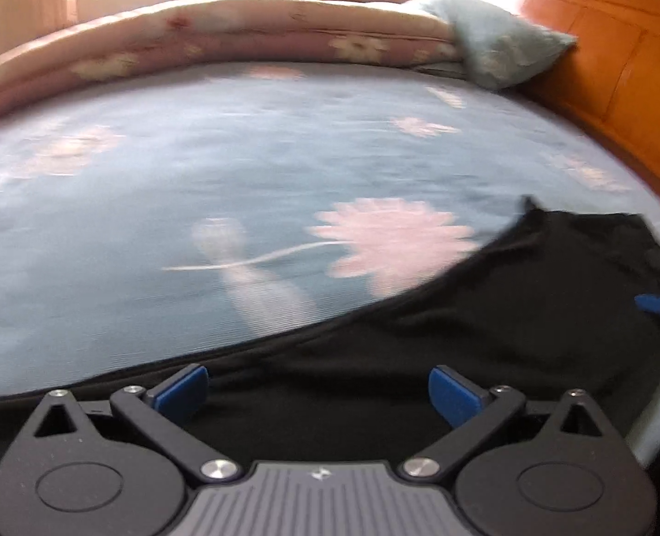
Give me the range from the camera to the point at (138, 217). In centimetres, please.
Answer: 27 cm.
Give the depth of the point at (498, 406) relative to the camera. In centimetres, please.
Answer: 8 cm.
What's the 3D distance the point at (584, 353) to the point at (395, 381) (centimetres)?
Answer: 17 cm.
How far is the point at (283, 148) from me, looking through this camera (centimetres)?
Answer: 39 cm.
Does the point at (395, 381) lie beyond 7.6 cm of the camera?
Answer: Yes.
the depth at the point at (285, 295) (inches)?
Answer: 9 in.
